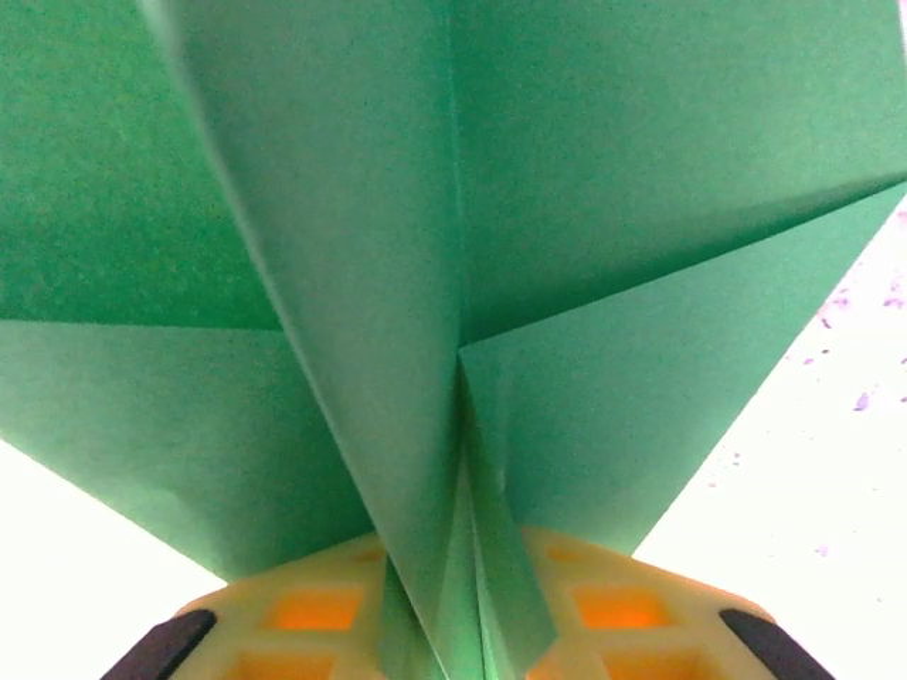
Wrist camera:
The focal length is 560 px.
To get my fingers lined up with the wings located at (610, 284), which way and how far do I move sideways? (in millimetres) right by 20
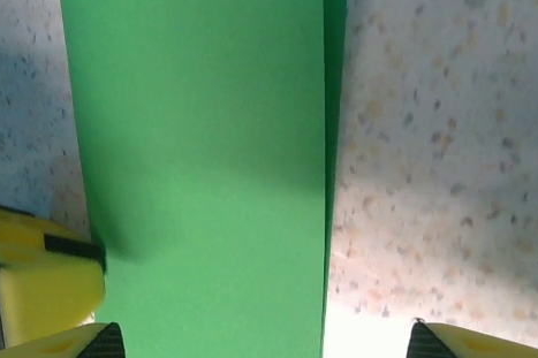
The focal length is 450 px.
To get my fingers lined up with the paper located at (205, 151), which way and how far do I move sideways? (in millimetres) left by 18
